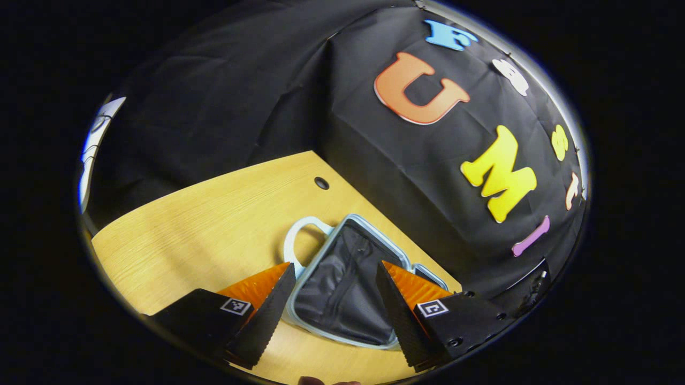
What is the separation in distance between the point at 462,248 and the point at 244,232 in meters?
0.780

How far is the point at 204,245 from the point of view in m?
0.159

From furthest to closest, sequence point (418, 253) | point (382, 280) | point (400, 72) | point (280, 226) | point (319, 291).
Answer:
point (418, 253)
point (400, 72)
point (280, 226)
point (319, 291)
point (382, 280)

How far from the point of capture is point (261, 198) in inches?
11.57

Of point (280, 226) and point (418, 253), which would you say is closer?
point (280, 226)

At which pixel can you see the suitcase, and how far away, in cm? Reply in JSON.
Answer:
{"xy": [350, 219], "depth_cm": 35.4}

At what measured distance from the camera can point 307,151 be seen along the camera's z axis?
0.584m

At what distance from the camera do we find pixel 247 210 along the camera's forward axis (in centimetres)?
25.3

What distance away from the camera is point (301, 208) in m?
0.353

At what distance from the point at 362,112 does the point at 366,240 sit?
0.424 metres

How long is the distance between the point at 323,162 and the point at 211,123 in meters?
0.426

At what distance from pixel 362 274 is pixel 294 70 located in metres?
0.675

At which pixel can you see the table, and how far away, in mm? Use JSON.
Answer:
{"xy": [203, 224], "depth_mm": 177}

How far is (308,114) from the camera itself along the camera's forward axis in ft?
1.681

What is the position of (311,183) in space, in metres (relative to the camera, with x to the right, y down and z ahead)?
(-0.081, -0.034, 0.442)

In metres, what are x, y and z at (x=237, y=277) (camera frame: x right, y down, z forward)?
(-0.136, 0.123, 0.165)

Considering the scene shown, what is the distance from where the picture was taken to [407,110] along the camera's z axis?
0.434 meters

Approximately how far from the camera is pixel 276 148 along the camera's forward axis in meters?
0.591

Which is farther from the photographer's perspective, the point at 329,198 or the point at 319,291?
the point at 329,198
